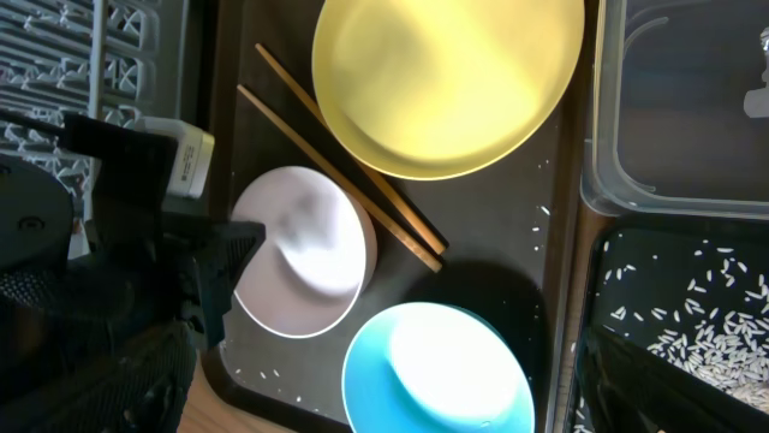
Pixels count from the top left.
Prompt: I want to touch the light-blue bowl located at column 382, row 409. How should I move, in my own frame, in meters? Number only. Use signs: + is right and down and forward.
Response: (0.000, 0.164, 0.118)

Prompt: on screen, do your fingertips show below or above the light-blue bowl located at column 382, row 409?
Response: above

